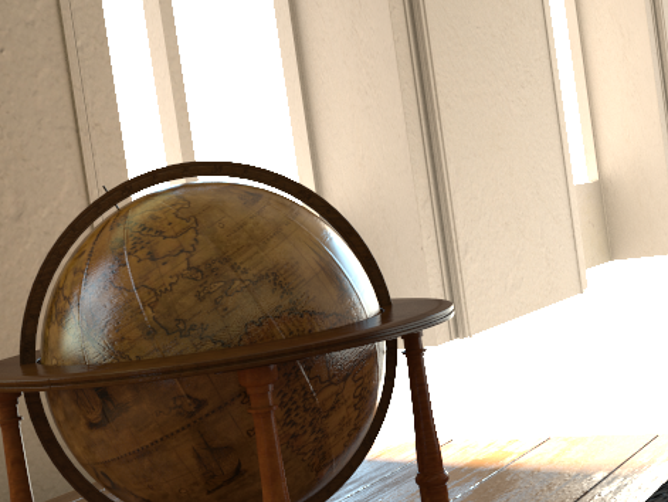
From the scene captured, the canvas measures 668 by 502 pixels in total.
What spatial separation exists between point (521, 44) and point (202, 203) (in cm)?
1036

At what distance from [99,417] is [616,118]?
15.7m

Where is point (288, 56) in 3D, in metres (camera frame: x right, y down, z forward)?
(-0.40, -1.71, 11.09)

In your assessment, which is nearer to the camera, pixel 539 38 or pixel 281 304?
pixel 281 304

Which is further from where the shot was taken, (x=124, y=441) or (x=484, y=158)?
(x=484, y=158)

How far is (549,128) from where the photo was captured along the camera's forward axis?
13475 millimetres

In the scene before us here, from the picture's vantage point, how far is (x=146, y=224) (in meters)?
3.05

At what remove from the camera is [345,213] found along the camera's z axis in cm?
1106

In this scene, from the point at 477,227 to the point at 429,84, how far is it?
1414 mm

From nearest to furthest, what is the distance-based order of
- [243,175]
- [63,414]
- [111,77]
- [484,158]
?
[63,414]
[243,175]
[111,77]
[484,158]

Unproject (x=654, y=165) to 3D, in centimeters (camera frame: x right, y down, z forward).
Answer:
(434, -116, 1766)

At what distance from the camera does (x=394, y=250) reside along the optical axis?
10.9 meters

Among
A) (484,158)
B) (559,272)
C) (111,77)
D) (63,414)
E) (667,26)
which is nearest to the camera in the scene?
(63,414)

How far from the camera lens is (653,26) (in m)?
17.8

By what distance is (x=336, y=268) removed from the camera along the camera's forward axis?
3104mm

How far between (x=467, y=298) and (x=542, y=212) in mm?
2252

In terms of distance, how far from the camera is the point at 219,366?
270 cm

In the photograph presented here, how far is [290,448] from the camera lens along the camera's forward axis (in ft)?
9.77

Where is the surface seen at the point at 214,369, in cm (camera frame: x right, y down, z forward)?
(-26, 25, 269)

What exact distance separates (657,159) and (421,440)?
1488 cm

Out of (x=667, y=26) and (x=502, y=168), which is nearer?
(x=502, y=168)

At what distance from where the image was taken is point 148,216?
10.1 feet

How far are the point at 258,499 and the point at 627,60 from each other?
1556 cm
